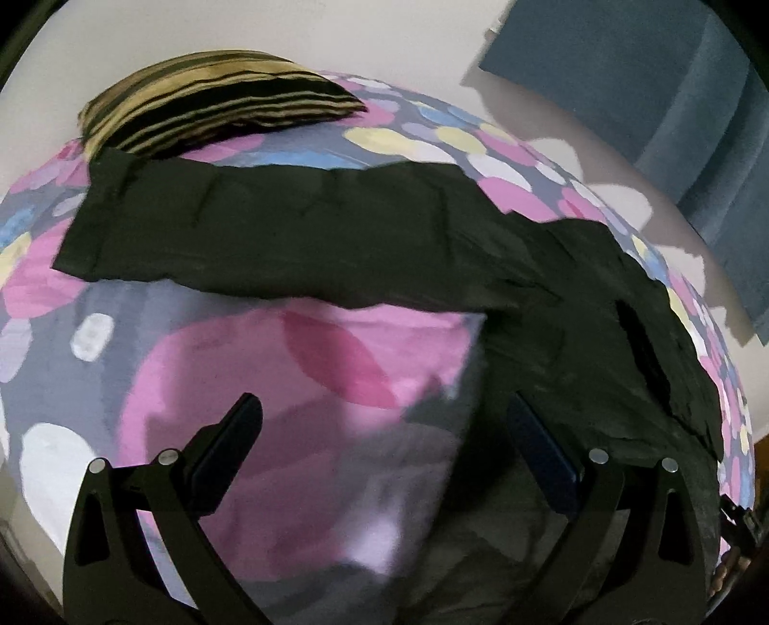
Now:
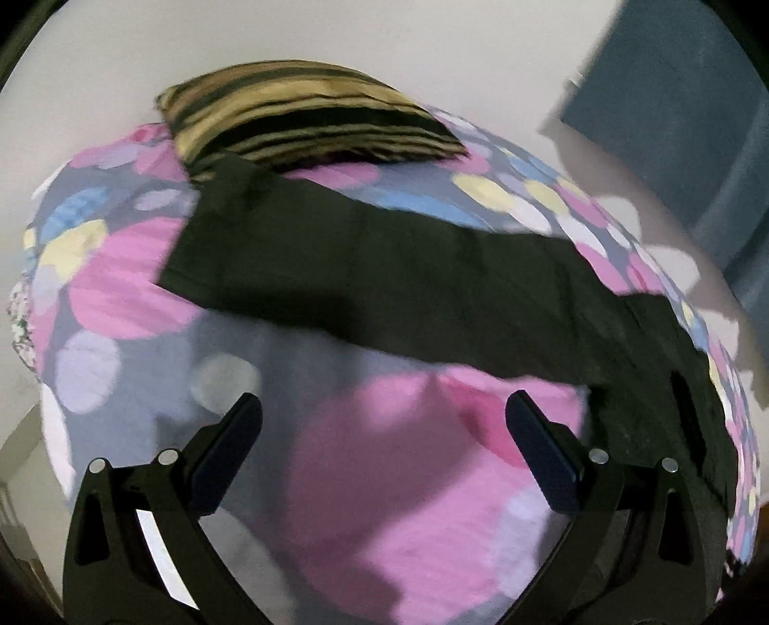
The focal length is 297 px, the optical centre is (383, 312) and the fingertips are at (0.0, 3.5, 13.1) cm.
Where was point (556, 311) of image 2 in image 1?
[427, 232]
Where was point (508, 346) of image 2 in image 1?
[366, 275]
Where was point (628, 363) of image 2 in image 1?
[539, 287]
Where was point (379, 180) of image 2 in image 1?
[260, 145]
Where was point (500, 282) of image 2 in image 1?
[363, 214]
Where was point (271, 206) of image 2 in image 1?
[141, 187]
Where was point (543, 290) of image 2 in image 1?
[412, 214]
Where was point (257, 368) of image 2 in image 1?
[114, 320]
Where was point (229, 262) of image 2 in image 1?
[106, 239]
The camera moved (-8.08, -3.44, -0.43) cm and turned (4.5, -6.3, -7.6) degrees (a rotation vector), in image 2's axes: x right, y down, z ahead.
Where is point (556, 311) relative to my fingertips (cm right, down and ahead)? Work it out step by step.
Same point in image 1: (427, 232)
Lens distortion: too large to triangulate
Depth by eye: about 21.3 cm
Right of the camera: about 14.2 cm
Down from the camera: about -0.1 cm
Offset = (right, down, depth) - fingertips = (14.2, -0.1, 21.3) - (0.0, 3.5, 13.1) = (14.2, -3.6, 8.2) cm
Between the fingers? no
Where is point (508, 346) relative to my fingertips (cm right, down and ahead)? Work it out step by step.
Same point in image 1: (366, 275)
Lens distortion: too large to triangulate
Depth by eye: about 19.4 cm
Right of the camera: about 8.7 cm
Down from the camera: about 2.4 cm
Offset = (right, down, depth) - fingertips = (8.7, 2.4, 19.4) - (0.0, 3.5, 13.1) = (8.7, -1.1, 6.3) cm
Between the fingers? no
